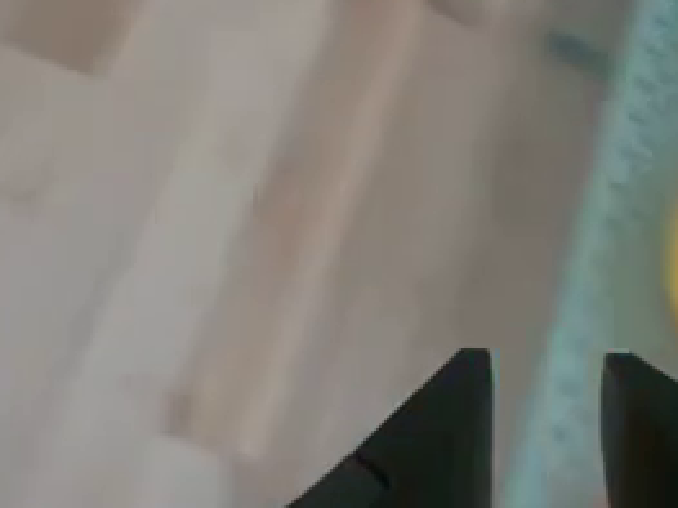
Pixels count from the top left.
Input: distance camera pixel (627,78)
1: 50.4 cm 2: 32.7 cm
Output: 2
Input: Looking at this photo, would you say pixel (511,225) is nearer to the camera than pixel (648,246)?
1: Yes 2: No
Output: 2
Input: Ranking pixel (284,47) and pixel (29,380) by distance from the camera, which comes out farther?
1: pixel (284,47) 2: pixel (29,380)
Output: 1
